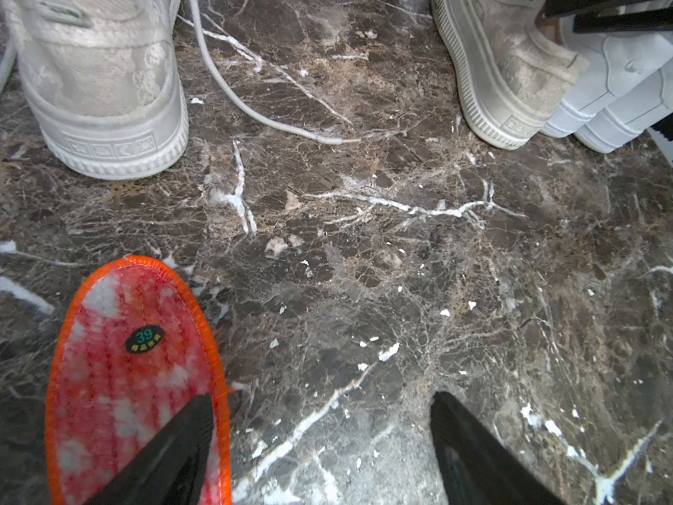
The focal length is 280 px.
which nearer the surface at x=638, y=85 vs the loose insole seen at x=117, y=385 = loose insole seen at x=117, y=385
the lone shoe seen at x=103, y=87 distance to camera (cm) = 12.2
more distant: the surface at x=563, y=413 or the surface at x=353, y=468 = surface at x=563, y=413
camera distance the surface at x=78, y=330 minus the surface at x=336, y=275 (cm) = -6.9
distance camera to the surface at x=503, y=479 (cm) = 6.5
